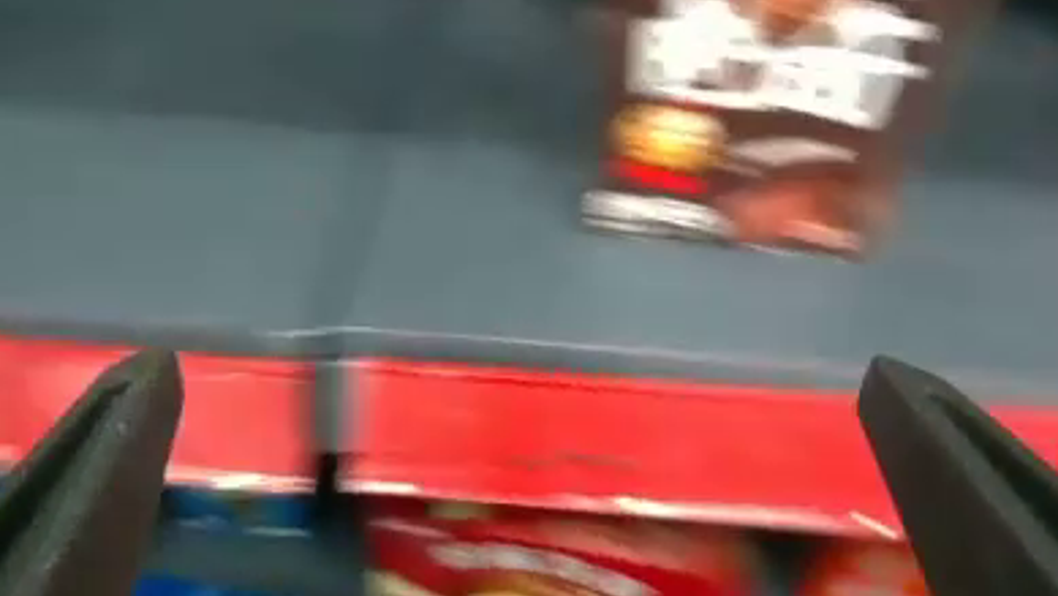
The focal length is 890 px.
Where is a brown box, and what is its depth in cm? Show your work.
Position in the image: (798, 14)
Endpoints: (614, 57), (939, 86)
Size in pixels = √((939 - 614)² + (86 - 57)²) = 326 px
Actual size ≈ 9.2 cm
Distance = focal length × actual size / size in pixels = 890 × 9.2 / 326 = 25.1 cm
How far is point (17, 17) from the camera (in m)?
0.410
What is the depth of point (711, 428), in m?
0.264
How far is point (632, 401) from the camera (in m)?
0.263
